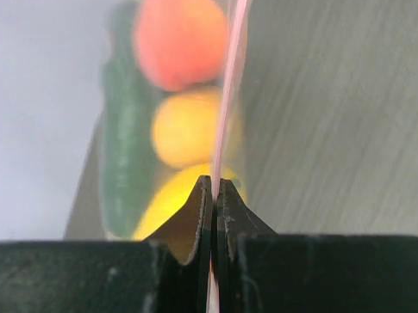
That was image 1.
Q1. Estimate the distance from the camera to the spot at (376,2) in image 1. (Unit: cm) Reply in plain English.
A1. I'd say 38.0 cm.

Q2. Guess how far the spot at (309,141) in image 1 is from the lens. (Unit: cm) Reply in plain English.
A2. Roughly 43.1 cm.

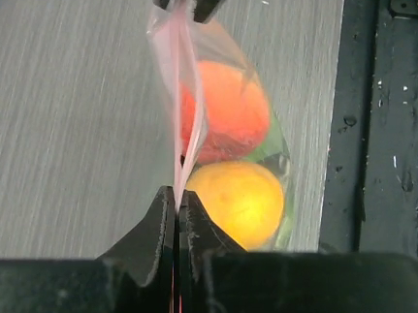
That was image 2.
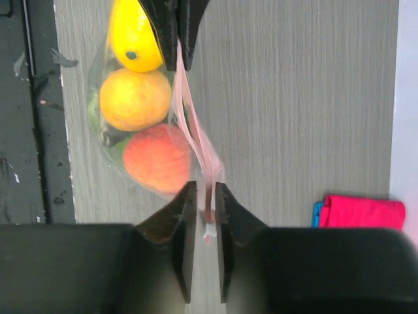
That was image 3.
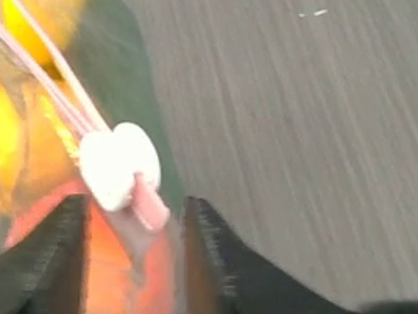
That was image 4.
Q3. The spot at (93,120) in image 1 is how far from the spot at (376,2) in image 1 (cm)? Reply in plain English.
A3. Around 48.3 cm, point to point.

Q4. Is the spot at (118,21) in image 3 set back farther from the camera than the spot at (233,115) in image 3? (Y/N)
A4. N

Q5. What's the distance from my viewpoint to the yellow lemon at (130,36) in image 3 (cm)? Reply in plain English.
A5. Roughly 17.7 cm.

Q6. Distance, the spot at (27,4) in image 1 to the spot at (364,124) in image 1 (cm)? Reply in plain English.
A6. Close to 45.3 cm.

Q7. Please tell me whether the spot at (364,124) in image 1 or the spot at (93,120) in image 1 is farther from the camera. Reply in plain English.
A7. I'd go with the spot at (93,120) in image 1.

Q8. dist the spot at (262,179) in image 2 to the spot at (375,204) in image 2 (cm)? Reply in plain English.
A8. About 25.0 cm apart.

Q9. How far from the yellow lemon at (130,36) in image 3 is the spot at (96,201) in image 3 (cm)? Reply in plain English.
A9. ~31.4 cm

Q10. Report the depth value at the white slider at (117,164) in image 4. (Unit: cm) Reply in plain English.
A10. Looks like 11.1 cm.

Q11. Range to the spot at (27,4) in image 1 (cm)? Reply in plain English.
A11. Looks like 43.7 cm.

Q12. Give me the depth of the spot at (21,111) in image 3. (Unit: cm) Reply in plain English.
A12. Its depth is about 36.8 cm.

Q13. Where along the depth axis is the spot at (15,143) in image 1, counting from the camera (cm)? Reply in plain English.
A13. 50.9 cm.

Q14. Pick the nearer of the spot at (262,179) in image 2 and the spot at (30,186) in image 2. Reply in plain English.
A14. The spot at (262,179) in image 2, I think.

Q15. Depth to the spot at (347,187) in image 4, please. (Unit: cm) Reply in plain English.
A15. About 49.0 cm.

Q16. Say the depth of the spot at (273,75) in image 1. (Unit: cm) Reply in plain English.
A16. Close to 44.5 cm.

